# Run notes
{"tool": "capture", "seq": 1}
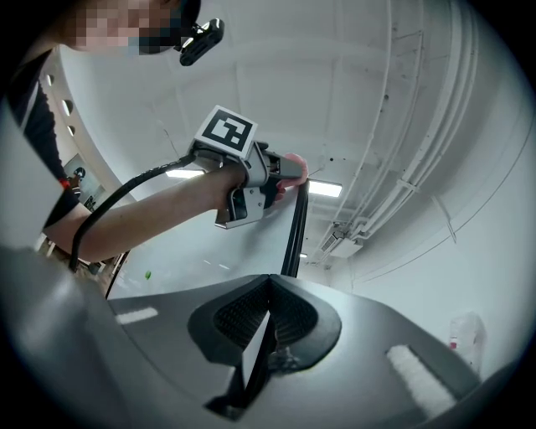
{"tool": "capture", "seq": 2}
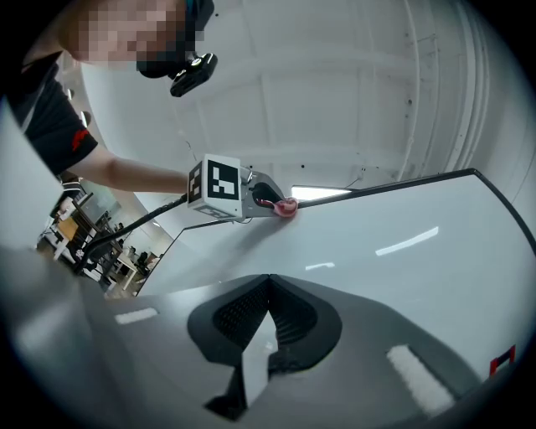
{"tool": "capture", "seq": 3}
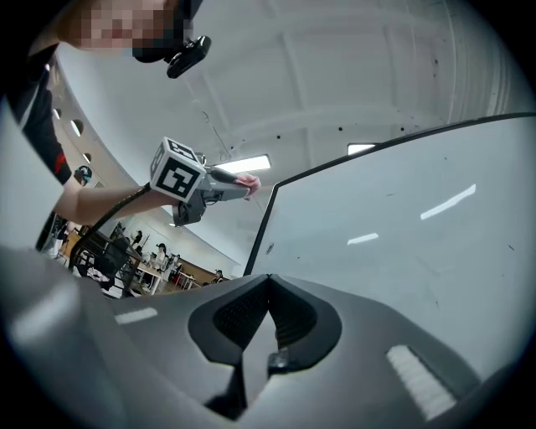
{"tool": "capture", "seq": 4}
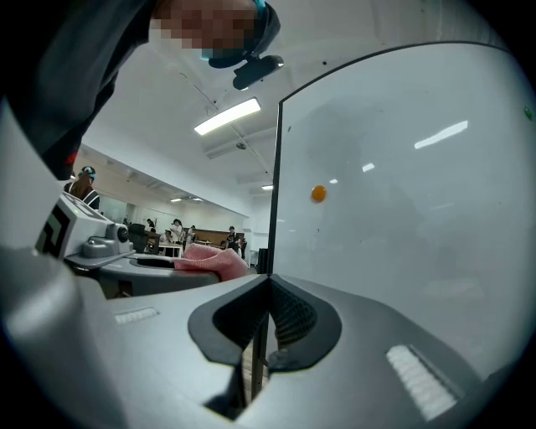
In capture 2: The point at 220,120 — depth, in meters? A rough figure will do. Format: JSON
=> {"value_m": 2.0}
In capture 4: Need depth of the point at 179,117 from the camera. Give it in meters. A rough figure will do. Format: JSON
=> {"value_m": 2.1}
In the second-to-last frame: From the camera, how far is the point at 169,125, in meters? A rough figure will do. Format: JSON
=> {"value_m": 2.2}
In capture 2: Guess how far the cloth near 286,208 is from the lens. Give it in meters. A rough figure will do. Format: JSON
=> {"value_m": 0.3}
